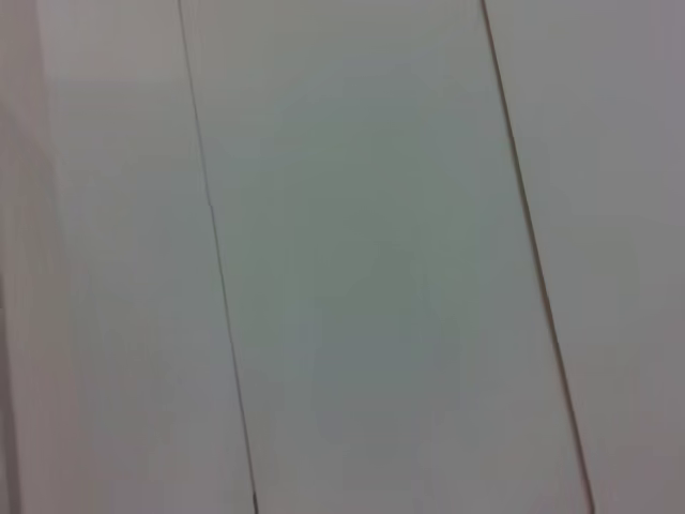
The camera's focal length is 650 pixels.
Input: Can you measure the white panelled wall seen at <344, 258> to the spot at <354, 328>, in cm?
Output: 6.3
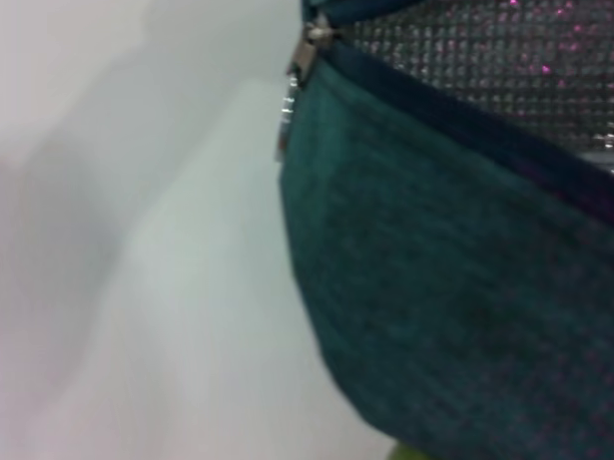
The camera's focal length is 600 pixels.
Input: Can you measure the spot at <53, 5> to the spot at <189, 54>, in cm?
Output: 9.6
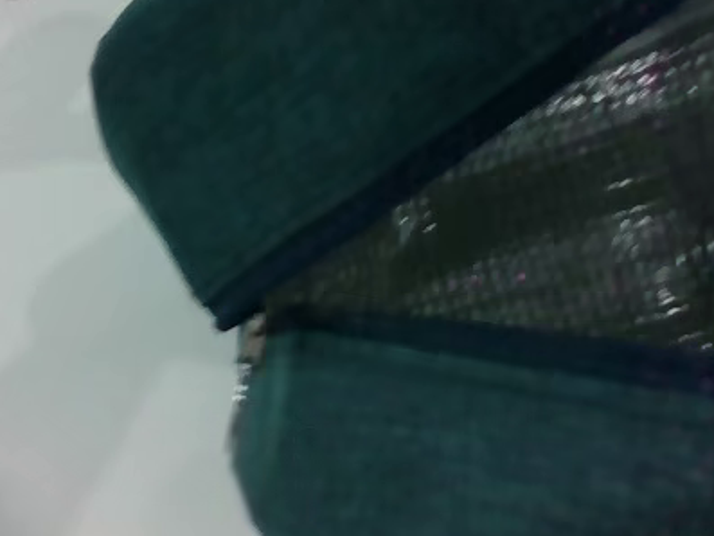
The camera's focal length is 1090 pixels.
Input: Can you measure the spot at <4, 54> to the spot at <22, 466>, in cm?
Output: 25.2
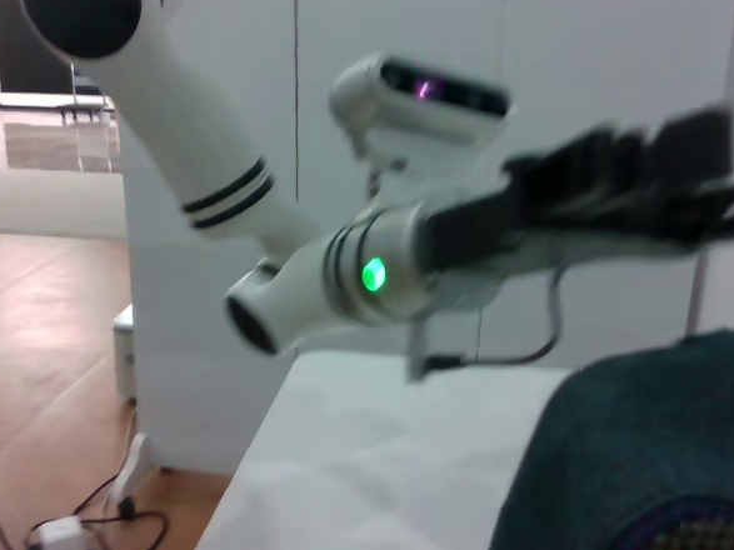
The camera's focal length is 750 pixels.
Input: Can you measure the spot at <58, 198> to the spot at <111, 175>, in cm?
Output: 62.8
